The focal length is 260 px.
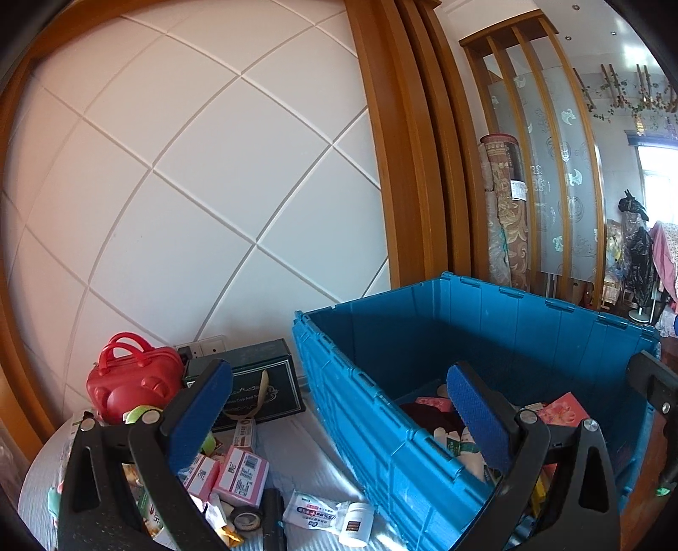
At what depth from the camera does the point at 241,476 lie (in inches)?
14.21

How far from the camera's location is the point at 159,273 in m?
0.64

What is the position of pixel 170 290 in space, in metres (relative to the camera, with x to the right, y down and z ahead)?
(-0.498, 0.010, 0.668)

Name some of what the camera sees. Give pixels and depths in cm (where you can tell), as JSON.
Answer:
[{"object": "tape roll", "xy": [248, 517]}, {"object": "white packet", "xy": [313, 512]}, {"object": "small white bottle", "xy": [356, 524]}, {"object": "red bear-shaped case", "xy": [131, 382], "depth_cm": 43.1}, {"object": "blue crate", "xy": [530, 305], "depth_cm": 39.8}, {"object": "dark green box", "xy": [253, 388], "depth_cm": 56.9}]

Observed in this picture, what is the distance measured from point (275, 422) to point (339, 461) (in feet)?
0.72

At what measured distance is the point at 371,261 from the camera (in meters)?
0.93

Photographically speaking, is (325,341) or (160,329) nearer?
(325,341)

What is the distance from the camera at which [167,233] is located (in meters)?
0.63

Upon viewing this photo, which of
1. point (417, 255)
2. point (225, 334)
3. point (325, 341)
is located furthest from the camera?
point (417, 255)

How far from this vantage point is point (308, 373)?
0.47 metres

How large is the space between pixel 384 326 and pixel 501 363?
0.28 meters

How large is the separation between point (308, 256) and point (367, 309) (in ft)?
1.13

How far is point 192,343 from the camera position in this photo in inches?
28.17

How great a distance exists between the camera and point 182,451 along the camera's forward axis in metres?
0.06

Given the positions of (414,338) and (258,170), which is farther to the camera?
(258,170)

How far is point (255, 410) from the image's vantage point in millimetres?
570

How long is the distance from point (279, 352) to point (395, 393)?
1.025 feet

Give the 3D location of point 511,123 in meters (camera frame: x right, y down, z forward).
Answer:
(1.000, -0.936, 1.019)
